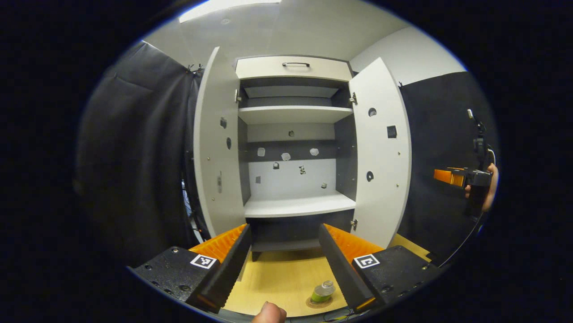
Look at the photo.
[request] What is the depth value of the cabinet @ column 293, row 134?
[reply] 75.4 cm
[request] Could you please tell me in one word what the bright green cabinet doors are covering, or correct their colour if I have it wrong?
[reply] White
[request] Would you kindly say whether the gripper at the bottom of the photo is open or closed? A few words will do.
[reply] It is open.
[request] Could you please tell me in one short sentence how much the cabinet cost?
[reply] I'm afraid the photo can't show what the cabinet cost.
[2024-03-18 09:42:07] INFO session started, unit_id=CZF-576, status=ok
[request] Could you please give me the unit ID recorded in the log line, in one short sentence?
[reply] The unit ID in the log line is CZF-576.
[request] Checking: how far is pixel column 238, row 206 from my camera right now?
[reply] 43.6 cm
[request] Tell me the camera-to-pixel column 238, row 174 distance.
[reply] 46.9 cm
